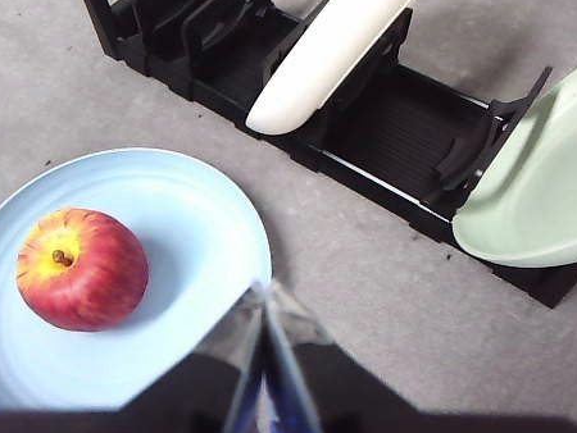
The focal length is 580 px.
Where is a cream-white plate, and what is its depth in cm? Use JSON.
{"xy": [363, 12], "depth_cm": 27.7}
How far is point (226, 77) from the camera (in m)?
0.479
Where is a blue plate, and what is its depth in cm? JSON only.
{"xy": [191, 229], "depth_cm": 39.6}
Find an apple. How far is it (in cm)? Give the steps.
Pixel: (82, 268)
Edges: (30, 231), (133, 310)
Apparent span = √((133 - 30)² + (310 - 231)²) = 130 px
True span ≈ 7.4 cm
Distance from the camera = focal length × true span / apparent span = 580 × 7.4 / 130 = 33.0 cm
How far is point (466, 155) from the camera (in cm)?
40.0
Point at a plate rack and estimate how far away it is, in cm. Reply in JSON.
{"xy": [231, 50], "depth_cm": 49.2}
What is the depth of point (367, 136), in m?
0.436
